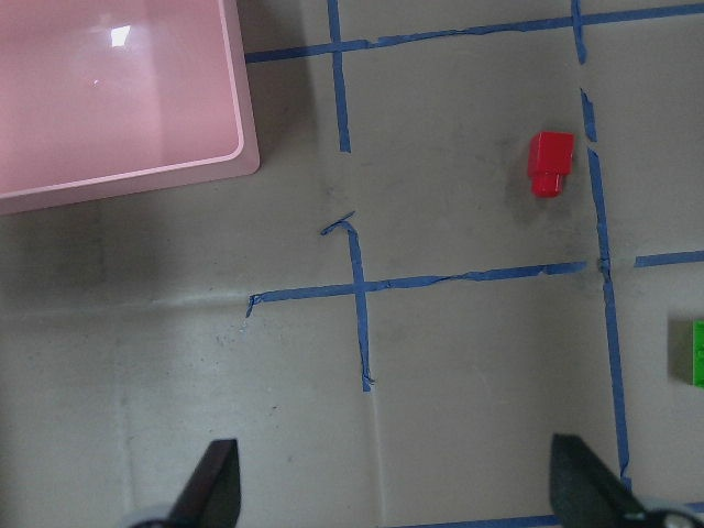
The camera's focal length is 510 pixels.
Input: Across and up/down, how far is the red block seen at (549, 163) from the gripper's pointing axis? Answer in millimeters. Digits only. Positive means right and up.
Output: +164, +115
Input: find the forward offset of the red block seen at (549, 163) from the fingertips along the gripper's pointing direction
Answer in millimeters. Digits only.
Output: 319
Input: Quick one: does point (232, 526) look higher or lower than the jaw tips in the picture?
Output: lower
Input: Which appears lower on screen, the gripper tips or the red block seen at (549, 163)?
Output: the gripper tips
